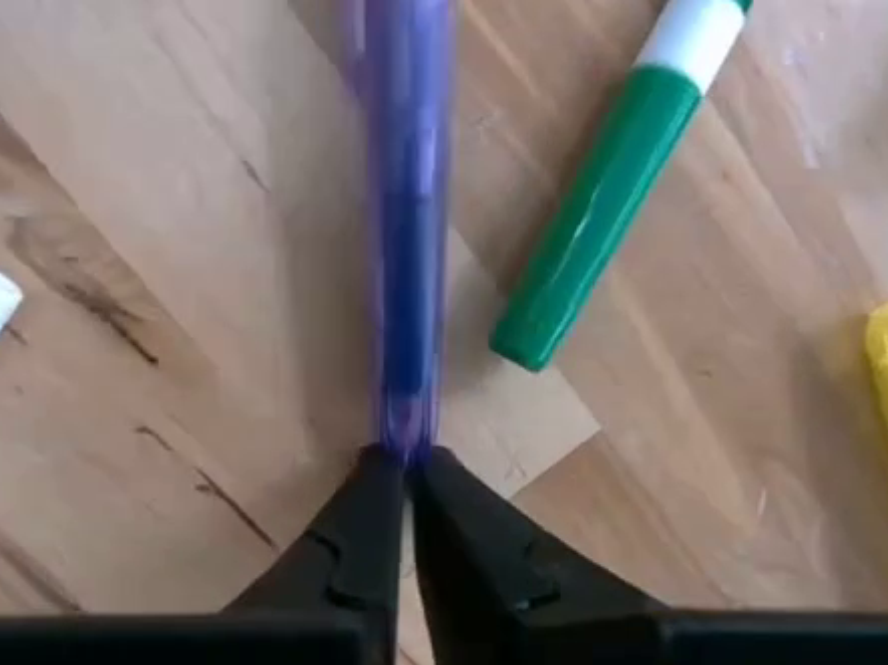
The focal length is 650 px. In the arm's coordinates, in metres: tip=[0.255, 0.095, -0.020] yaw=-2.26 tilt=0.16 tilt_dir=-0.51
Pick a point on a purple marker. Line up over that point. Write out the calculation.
Purple marker: pixel (398, 222)
Going straight down, the gripper lands at: (412, 472)
Gap right in the picture ≈ -0.004 m
Gap up in the picture ≈ 0.041 m
Picture right, in the arm's axes = (cos(yaw), sin(yaw)) = (cos(-2.26), sin(-2.26)) = (-0.636, -0.772)
Picture up, in the arm's axes = (-sin(yaw), cos(yaw)) = (0.772, -0.636)
Move = gap right × picture right + gap up × picture up = -0.004 × (-0.636, -0.772) + 0.041 × (0.772, -0.636) = (0.034, -0.023) m
Target = tip + move = (0.255, 0.095) + (0.034, -0.023) = (0.289, 0.072) m
Distance to move = √(0.034² + (-0.023)²) = 0.041 m
Lined up before the move (within 0.02 m)? 0.041 ≥ 0.02, so no
